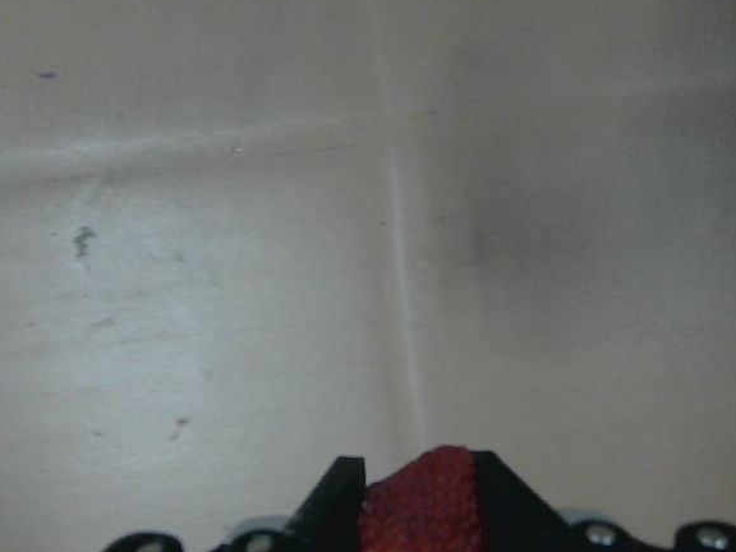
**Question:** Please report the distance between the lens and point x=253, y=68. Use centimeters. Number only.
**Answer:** 20.4

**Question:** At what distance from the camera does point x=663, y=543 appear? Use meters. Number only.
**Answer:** 0.107

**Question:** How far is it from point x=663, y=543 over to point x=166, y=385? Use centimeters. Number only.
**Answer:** 18.3

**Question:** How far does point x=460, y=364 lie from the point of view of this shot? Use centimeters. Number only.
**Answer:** 22.8

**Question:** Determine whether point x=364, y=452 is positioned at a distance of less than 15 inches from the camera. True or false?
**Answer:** true

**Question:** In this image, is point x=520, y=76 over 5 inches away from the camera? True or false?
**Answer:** true

